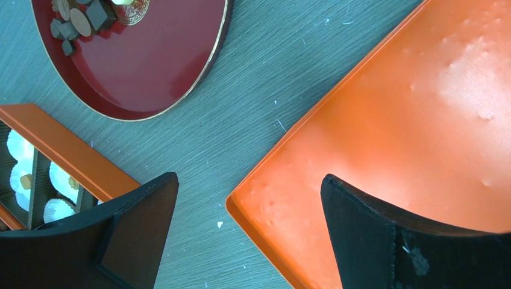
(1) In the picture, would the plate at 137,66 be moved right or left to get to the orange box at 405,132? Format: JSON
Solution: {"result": "right"}
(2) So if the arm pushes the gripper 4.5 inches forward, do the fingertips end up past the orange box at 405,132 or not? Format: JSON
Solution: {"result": true}
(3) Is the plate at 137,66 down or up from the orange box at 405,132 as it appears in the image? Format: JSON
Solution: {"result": "up"}
